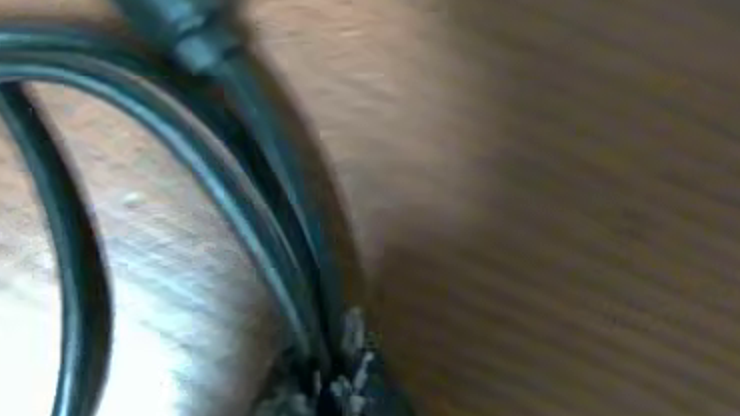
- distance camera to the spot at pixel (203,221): 0.101 m
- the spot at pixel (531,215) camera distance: 0.104 m
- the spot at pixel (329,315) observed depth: 0.097 m
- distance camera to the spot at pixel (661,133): 0.105 m
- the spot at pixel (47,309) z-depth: 0.099 m
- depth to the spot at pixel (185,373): 0.100 m
